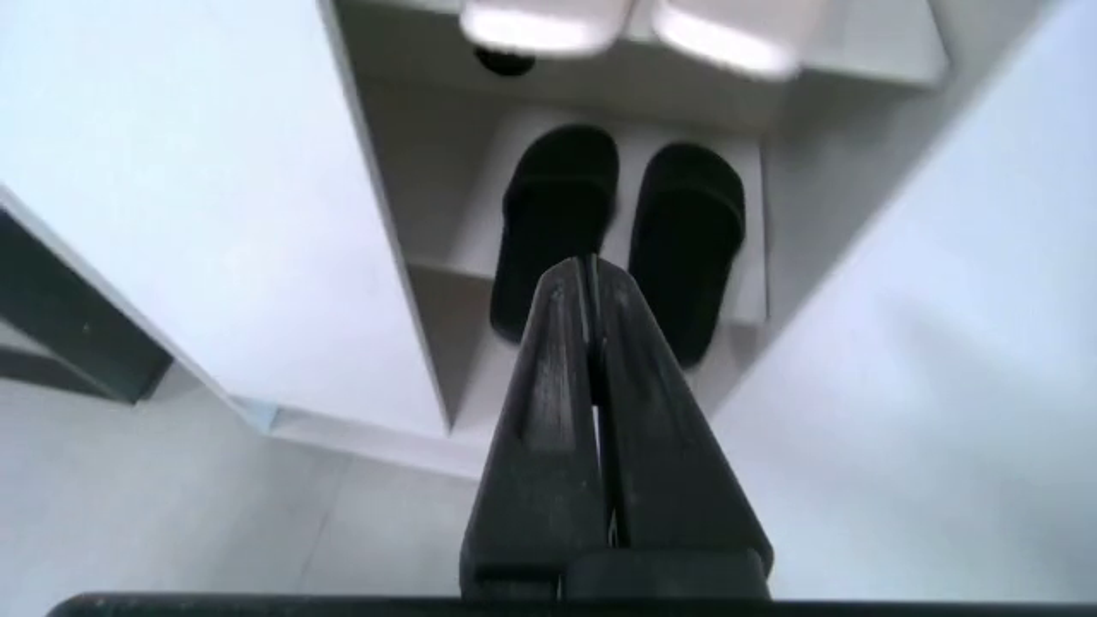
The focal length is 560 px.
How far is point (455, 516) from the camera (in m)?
0.722
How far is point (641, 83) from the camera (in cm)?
51.0
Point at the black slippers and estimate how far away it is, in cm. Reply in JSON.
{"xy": [557, 204], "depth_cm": 47.0}
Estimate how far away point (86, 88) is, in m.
0.222
